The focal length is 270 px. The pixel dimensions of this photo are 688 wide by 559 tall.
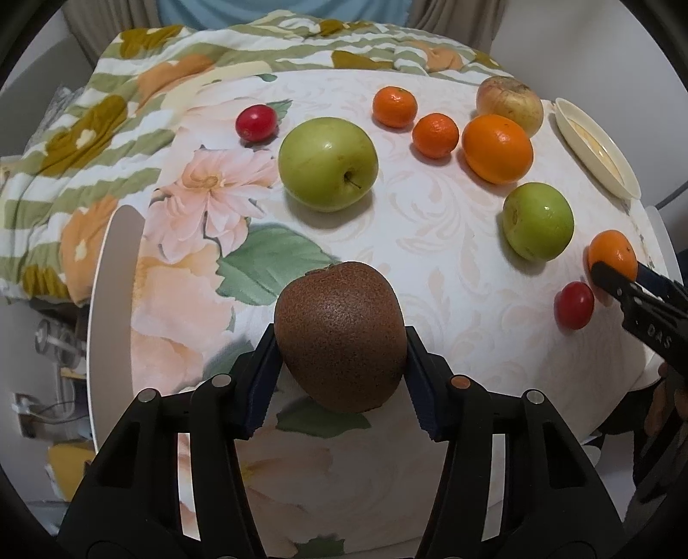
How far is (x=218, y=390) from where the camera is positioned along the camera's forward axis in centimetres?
6.8

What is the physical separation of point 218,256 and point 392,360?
0.361 ft

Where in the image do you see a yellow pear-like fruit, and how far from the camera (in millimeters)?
(510, 103), 167 millimeters

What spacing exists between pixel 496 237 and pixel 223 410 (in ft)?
0.60

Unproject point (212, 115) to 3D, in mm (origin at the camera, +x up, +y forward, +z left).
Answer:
(135, 194, 119)

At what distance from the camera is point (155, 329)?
119 mm

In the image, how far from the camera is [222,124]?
0.19 meters

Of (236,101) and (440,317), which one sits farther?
(236,101)

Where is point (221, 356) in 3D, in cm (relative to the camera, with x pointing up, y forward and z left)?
(-4.7, 11.9, 6.2)

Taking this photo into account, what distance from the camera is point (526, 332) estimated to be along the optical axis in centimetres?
13.4

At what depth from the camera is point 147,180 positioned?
38.4 cm

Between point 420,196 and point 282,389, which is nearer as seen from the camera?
point 282,389

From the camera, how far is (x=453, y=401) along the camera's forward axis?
66mm

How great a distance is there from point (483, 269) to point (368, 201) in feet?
0.28

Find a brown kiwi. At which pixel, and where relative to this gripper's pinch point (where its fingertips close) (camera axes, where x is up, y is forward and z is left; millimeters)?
(340, 336), offset (10, -44, 1)

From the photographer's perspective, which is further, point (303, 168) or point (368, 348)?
point (303, 168)

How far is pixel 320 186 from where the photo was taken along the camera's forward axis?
0.415 ft

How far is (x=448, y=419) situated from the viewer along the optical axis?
0.06 metres

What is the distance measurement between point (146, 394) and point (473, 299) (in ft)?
0.53
